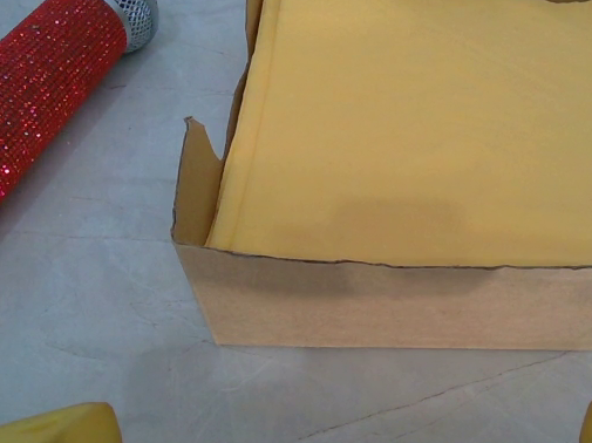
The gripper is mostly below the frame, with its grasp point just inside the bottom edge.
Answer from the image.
Distance from the jaw tips to the red glitter microphone located at (40, 73) along the approach axis, in m?
0.144 metres
alignment move for the red glitter microphone located at (40, 73), in m?
0.132 metres left / 0.056 metres up
